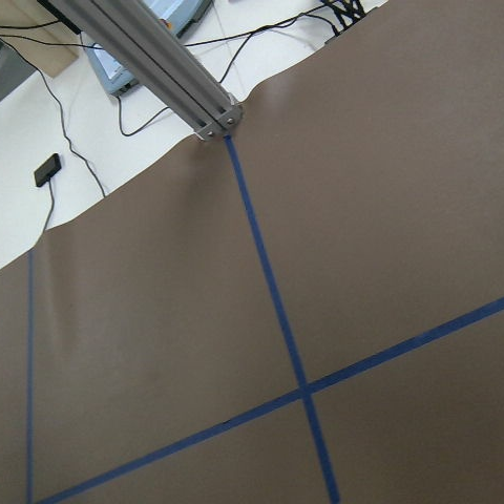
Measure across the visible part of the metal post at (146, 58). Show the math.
True span ≈ 6.2 cm
Edge pixels: (133, 73), (170, 33)
Apparent span = √((170 − 133)² + (73 − 33)²) = 54 px
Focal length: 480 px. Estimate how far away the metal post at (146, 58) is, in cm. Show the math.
Distance = focal length × true span ÷ apparent span = 480 × 6.2 ÷ 54 = 55.1 cm
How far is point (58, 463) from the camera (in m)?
0.61
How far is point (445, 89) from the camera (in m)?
0.52
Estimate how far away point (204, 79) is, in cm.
59.1
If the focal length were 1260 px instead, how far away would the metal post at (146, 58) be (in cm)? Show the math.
Distance = focal length × true span ÷ apparent span = 1260 × 6.2 ÷ 54 = 144.7 cm
